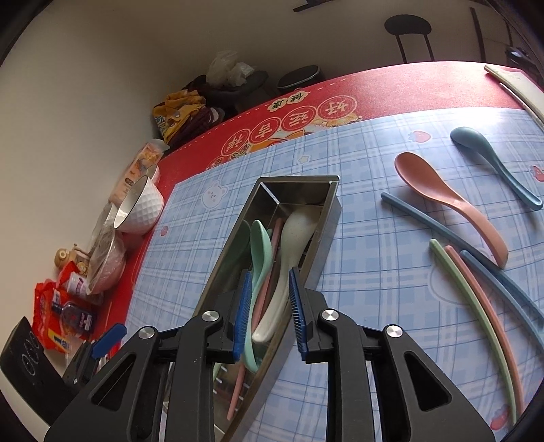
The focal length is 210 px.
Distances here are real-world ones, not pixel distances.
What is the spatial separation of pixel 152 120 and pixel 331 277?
1059 millimetres

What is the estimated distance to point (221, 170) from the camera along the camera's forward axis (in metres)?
0.376

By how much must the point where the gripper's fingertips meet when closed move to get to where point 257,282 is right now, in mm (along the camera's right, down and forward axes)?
(-10, 13, 53)

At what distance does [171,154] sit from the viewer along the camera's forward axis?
65.3 cm

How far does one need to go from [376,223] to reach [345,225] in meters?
0.031

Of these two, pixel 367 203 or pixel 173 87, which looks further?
pixel 173 87

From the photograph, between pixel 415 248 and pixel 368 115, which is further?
pixel 368 115

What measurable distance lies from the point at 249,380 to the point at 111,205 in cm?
67.2

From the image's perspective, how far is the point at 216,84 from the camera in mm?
837

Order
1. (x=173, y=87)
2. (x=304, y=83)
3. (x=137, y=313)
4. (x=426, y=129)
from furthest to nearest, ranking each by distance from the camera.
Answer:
(x=173, y=87) → (x=304, y=83) → (x=137, y=313) → (x=426, y=129)

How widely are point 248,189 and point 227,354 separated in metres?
0.259

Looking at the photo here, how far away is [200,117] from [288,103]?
18.78 inches

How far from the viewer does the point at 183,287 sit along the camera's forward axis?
0.893ft

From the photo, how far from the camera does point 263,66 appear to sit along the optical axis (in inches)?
35.34

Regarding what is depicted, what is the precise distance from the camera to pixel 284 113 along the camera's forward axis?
37.3 cm

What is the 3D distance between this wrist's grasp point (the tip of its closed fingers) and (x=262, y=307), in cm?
7.2

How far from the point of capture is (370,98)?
0.881 ft

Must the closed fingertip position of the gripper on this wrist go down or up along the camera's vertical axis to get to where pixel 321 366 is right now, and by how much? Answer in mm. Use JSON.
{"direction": "down", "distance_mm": 76}

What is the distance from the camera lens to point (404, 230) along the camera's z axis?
0.157 m

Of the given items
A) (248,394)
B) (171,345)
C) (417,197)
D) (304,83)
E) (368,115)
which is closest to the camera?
(171,345)

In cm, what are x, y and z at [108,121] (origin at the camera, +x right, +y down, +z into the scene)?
(-68.8, -45.0, 62.1)

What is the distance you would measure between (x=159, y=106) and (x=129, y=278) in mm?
838

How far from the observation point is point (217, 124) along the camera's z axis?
765 millimetres

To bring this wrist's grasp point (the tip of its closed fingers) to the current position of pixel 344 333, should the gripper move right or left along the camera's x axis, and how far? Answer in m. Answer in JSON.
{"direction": "right", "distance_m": 0.025}

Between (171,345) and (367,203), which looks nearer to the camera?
(171,345)

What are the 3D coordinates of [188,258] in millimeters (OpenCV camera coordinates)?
(-119, 48, 297)

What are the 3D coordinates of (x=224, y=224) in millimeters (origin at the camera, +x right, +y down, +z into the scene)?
(-61, -3, 290)
